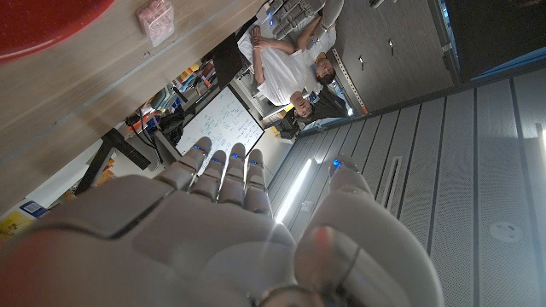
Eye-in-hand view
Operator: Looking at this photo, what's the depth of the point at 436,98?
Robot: 2.01 m
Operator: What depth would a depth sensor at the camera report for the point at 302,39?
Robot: 1.82 m
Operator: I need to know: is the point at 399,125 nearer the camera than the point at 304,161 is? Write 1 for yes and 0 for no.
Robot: 1
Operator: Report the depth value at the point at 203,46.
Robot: 0.64 m
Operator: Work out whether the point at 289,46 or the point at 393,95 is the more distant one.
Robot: the point at 393,95
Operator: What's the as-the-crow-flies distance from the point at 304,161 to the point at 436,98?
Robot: 1.63 m
